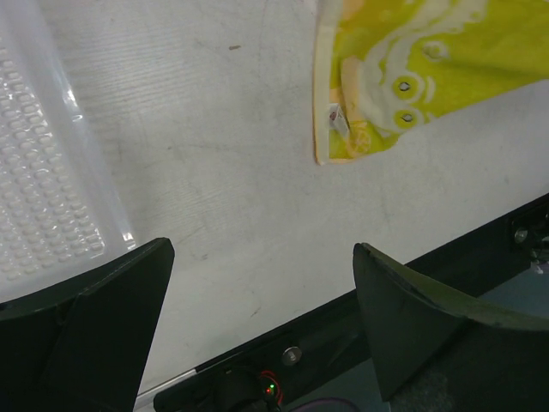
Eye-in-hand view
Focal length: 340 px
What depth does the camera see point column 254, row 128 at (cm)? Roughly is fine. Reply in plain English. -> The range from the camera to point column 254, row 128 is 37 cm.
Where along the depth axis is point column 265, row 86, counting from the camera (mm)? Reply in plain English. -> The depth of point column 265, row 86 is 365 mm.
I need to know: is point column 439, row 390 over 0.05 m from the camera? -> Yes.
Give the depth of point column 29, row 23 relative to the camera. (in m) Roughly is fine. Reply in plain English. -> Relative to the camera, point column 29, row 23 sits at a depth of 0.28 m.
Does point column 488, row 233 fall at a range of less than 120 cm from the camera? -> Yes.
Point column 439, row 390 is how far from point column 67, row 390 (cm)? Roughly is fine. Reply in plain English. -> Measured in 3D, the distance from point column 67, row 390 to point column 439, row 390 is 8 cm.
